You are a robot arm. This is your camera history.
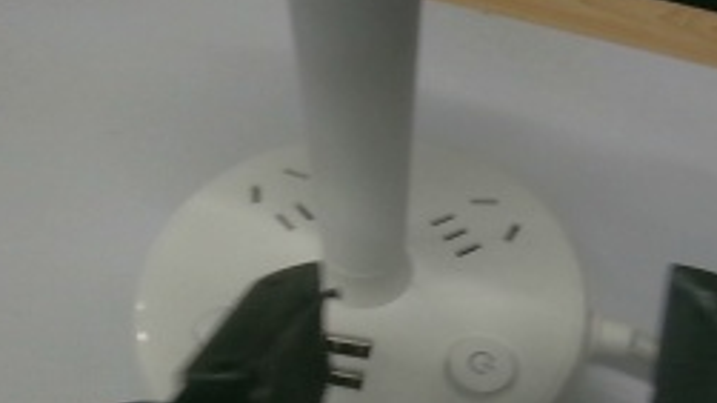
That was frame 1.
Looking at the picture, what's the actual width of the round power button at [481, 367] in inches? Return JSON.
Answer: {"result_in": 0.6}
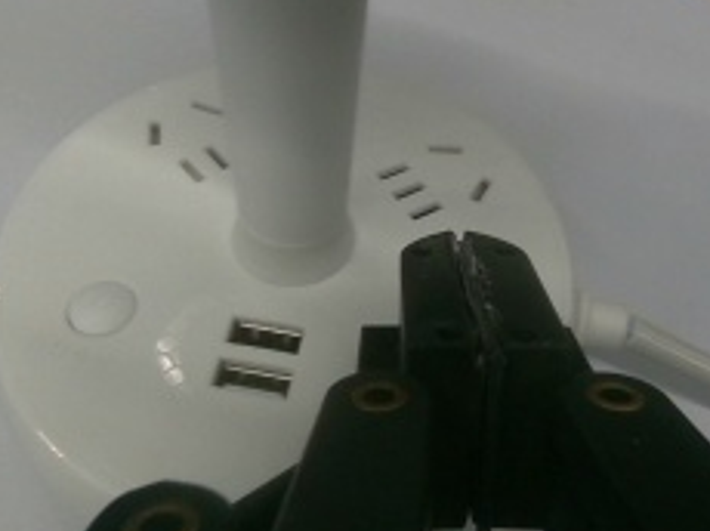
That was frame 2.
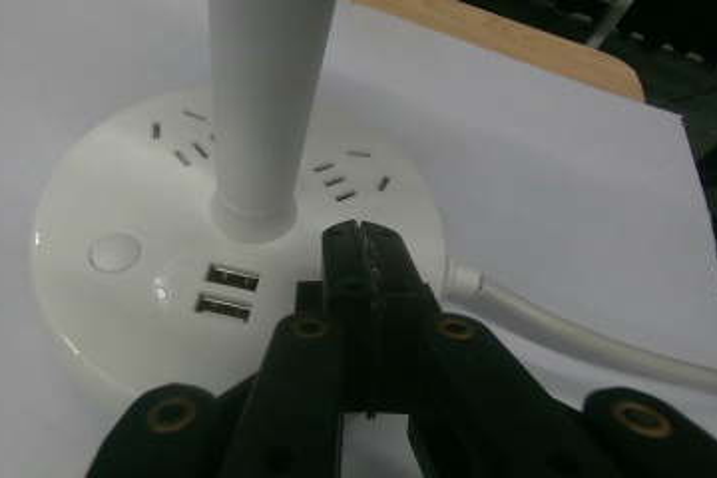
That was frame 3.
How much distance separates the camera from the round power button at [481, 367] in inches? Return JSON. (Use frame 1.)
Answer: {"result_in": 5.8}
